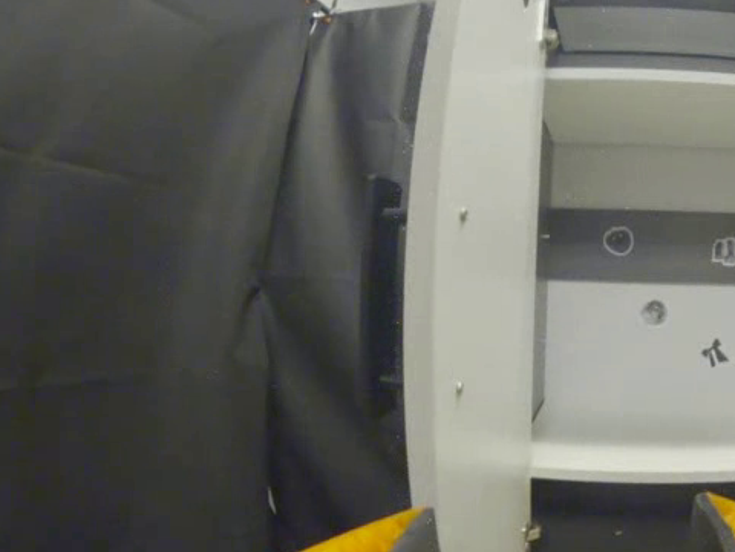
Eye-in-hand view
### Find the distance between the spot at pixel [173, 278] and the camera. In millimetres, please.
Roughly 949 millimetres.

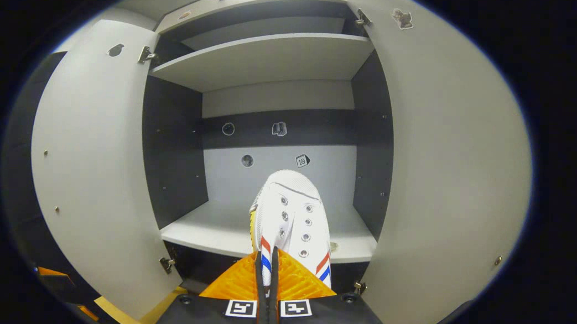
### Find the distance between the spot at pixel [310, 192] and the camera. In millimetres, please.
Roughly 189 millimetres.

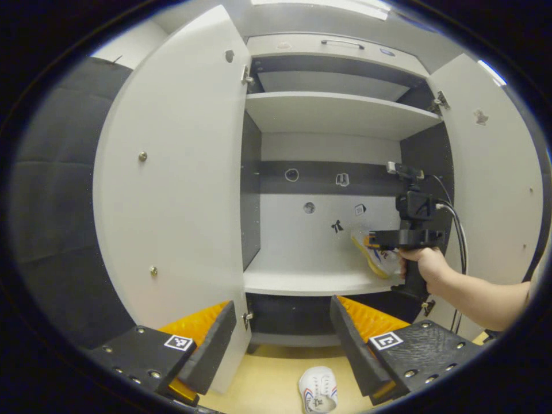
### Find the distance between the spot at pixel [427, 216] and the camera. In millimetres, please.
Roughly 233 millimetres.

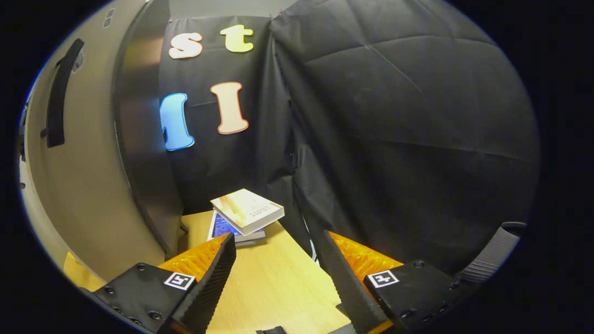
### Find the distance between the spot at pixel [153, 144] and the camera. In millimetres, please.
Roughly 353 millimetres.

